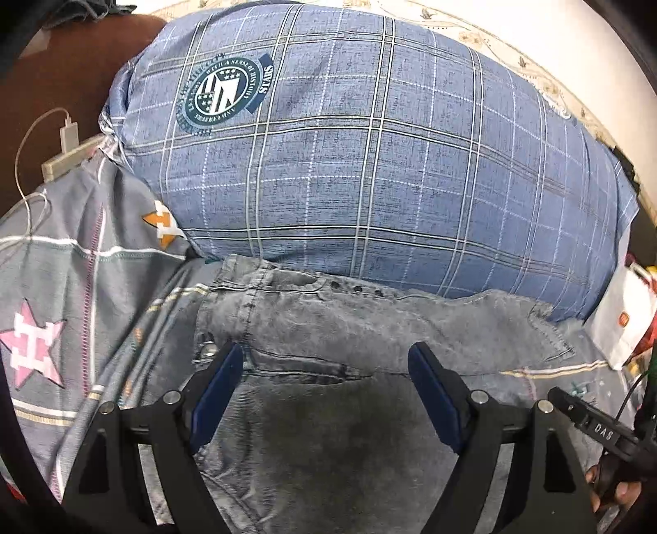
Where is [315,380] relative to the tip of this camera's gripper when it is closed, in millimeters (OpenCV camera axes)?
(-10, 63, 95)

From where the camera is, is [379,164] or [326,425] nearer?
[326,425]

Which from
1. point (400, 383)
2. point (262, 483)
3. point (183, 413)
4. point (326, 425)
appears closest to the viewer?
point (183, 413)

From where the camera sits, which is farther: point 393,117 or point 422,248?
point 422,248

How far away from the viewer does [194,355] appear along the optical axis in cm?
23.6

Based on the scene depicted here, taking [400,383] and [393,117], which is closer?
[400,383]

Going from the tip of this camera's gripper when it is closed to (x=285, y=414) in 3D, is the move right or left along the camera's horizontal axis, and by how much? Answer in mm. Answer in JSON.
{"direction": "left", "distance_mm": 34}

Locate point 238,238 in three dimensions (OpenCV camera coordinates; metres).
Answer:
(-0.135, -0.059, 0.375)

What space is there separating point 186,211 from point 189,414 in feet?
1.202

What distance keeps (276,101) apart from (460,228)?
0.330m

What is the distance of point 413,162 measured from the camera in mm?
316

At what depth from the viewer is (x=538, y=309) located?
378 mm

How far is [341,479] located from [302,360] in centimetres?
12.3

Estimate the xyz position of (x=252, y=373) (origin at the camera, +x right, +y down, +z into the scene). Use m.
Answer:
(-0.068, 0.090, 0.218)

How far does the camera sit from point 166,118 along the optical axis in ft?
0.952

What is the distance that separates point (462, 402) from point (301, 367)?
18.6 centimetres

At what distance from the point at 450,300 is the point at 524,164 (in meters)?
0.279

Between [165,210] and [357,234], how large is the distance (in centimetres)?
30.6

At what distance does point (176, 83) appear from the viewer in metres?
0.268

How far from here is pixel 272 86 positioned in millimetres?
280

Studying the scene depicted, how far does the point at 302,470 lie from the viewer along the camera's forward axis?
0.158 meters

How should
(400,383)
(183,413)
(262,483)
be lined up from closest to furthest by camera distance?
1. (183,413)
2. (262,483)
3. (400,383)

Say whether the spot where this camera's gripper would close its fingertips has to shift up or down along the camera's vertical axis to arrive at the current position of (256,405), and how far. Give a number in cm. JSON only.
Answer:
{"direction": "down", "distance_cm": 7.5}

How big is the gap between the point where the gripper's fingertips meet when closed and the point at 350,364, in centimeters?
12.7

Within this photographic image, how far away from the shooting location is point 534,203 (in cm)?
31.9

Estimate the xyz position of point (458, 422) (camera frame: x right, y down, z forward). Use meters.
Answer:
(0.042, 0.046, 0.063)

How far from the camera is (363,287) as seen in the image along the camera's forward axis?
377 mm
